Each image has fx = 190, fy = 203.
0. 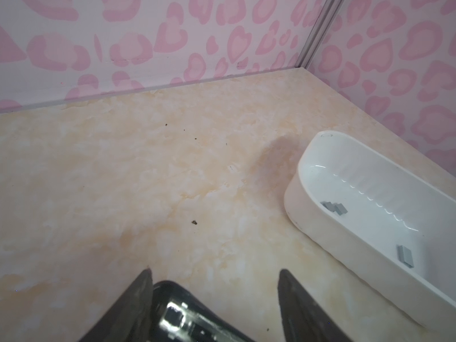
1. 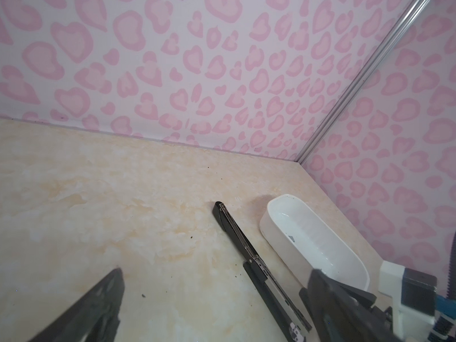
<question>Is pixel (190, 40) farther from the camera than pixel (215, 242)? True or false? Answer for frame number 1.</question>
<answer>true</answer>
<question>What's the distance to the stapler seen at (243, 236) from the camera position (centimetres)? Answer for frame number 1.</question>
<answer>42.2</answer>
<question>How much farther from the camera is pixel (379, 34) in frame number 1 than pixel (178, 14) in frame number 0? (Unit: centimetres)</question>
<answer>36.0</answer>
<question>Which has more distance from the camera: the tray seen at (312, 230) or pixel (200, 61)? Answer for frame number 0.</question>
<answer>pixel (200, 61)</answer>
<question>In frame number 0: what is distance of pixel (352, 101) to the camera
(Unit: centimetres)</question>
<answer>60.8</answer>
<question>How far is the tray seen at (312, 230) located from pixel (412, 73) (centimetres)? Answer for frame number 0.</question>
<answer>51.7</answer>
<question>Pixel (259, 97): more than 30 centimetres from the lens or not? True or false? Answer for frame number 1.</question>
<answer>true</answer>
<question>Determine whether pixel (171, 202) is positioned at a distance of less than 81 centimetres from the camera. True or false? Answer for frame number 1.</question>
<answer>true</answer>
